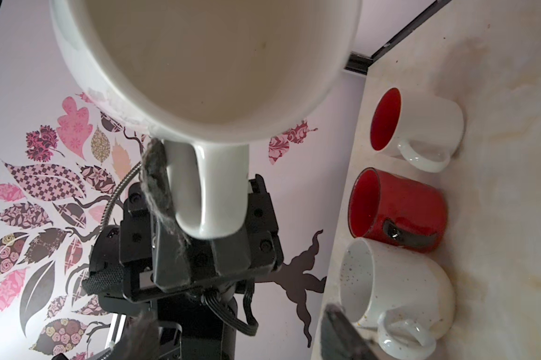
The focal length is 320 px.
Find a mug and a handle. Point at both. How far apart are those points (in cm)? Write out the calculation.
Mug: pixel (417, 121), depth ≈ 37.3 cm
Handle: pixel (396, 341), depth ≈ 29.2 cm
Offset across the image ≈ 20.8 cm
Depth offset = 37.3 − 29.2 = 8.1 cm
Straight-line distance = √(offset across the image² + depth offset²) = √(20.8² + 8.1²) = 22.3 cm
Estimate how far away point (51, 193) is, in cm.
76.8
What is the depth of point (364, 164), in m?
0.666
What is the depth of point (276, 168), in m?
0.788
